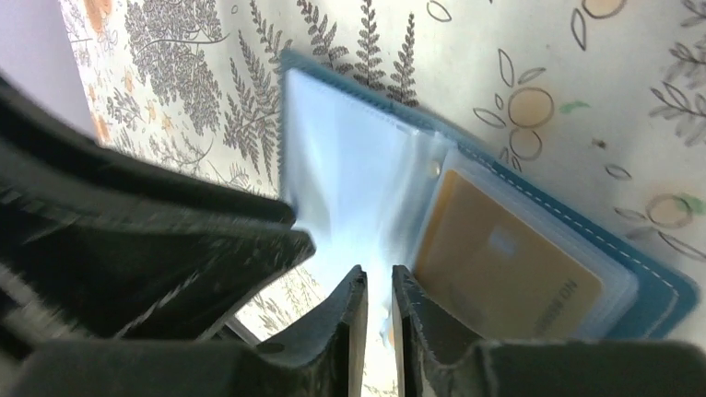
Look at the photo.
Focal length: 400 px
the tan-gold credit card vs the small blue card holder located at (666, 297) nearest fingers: tan-gold credit card
